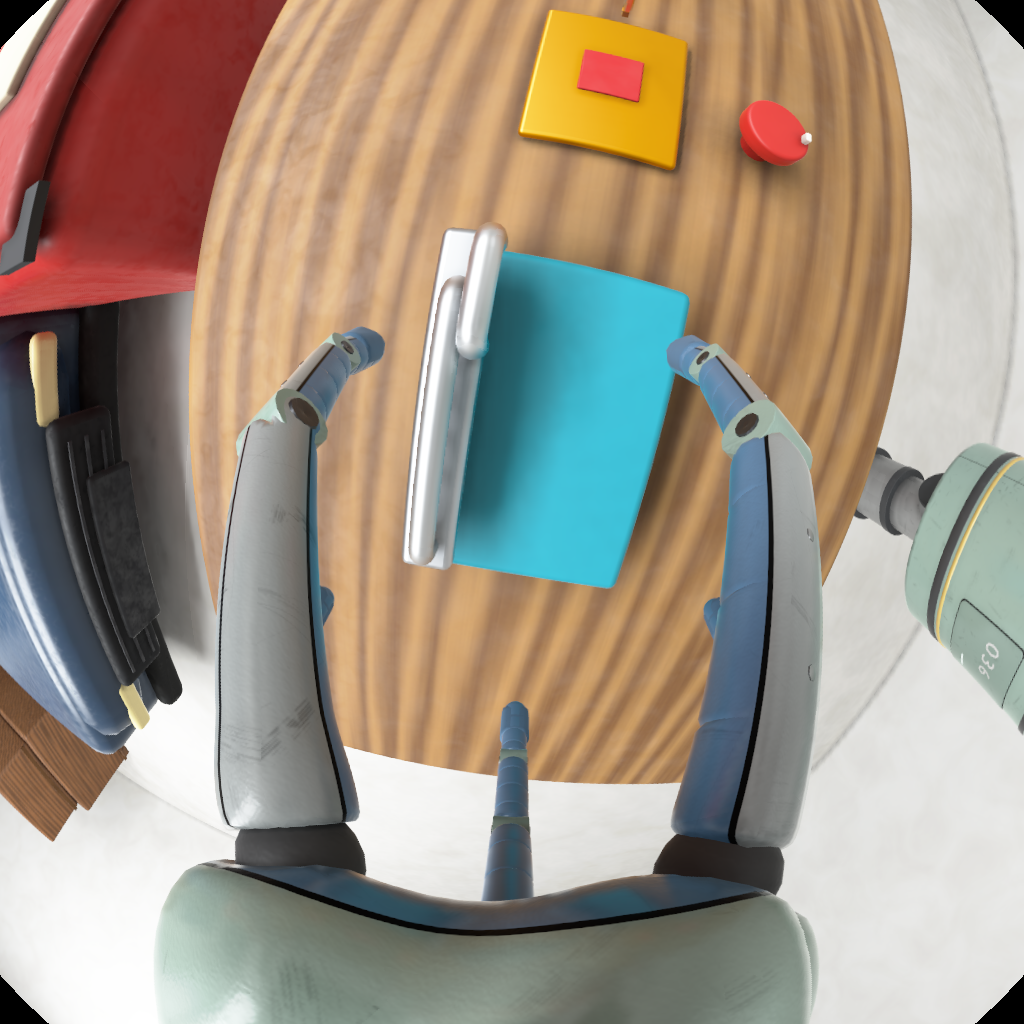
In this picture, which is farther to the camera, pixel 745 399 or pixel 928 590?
pixel 928 590

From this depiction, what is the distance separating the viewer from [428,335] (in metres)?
0.221

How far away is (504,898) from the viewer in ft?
0.250

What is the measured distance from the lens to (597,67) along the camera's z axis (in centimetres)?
21.0

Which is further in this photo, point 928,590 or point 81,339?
point 81,339

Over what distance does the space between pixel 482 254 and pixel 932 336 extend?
1.946 m

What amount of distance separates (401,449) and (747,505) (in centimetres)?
34.7

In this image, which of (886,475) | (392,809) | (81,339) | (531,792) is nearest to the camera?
(886,475)

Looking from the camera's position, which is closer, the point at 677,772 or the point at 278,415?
the point at 278,415

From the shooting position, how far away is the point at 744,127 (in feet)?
0.677

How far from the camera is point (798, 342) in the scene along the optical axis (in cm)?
31.4

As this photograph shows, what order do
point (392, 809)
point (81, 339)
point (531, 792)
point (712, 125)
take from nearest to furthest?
point (712, 125) → point (81, 339) → point (531, 792) → point (392, 809)

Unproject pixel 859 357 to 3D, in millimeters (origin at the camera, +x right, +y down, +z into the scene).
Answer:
(369, -164, 312)

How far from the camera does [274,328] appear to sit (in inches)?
12.83

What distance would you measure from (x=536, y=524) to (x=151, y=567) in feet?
6.793

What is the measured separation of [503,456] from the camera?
29.3cm

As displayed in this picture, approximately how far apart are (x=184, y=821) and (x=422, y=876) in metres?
2.864

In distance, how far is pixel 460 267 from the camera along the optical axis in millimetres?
205

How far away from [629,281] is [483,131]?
0.675 feet

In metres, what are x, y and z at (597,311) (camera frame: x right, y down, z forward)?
(0.057, -0.134, 0.253)

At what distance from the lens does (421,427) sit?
216mm

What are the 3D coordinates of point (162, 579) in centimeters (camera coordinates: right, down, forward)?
(-164.4, 31.7, 145.6)

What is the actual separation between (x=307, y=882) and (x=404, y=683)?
0.509 m
